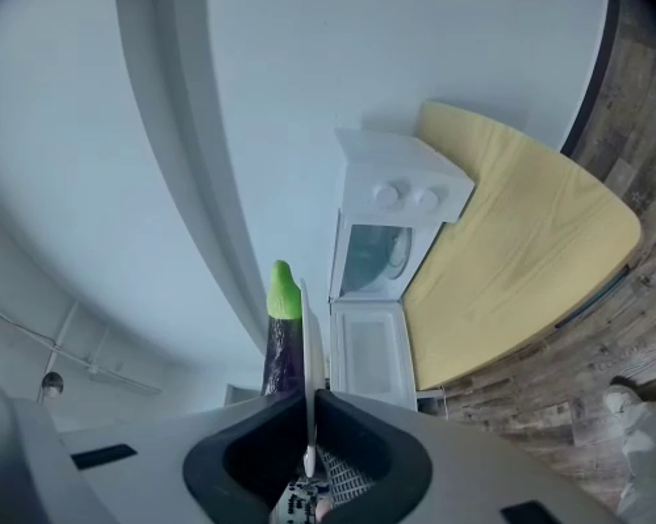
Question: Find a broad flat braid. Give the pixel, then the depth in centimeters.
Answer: I can't see the broad flat braid here.

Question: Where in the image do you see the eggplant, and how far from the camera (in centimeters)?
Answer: x=279, y=331, 11.8 centimeters

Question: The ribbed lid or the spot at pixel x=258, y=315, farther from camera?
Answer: I don't see any ribbed lid in this image.

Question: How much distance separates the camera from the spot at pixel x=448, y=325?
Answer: The depth is 40.6 centimeters.

